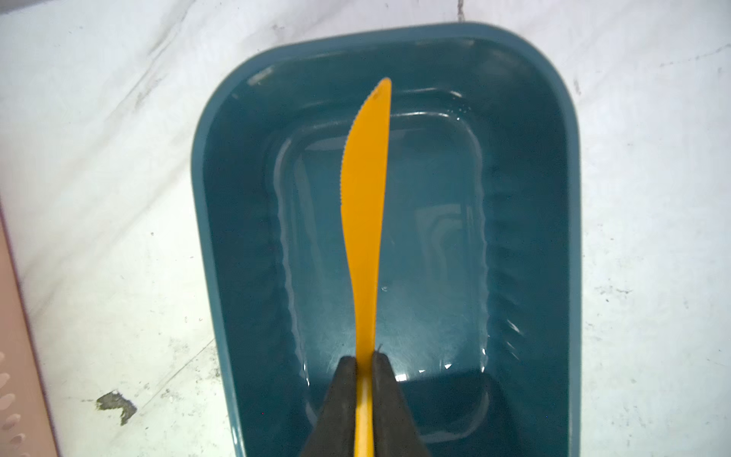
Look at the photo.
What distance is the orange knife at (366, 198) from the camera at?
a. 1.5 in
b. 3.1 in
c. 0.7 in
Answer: b
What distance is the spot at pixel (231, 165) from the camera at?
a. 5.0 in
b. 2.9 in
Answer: a
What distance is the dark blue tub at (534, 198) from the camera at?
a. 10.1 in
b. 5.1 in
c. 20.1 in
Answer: b
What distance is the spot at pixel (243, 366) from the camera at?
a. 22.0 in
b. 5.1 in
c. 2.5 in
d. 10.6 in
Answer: b
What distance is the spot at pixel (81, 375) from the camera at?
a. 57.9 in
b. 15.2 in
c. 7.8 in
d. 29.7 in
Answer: c
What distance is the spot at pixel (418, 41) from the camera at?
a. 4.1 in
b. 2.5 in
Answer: a
